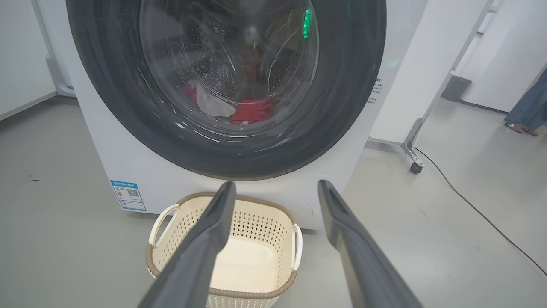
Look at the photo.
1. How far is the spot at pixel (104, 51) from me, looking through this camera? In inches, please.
12.4 inches
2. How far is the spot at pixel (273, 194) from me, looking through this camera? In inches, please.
21.0 inches
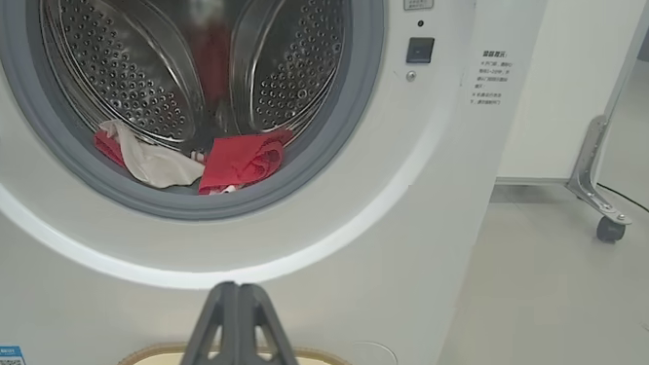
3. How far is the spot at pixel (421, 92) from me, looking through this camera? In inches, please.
18.0 inches
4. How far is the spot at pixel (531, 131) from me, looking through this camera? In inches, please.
46.4 inches
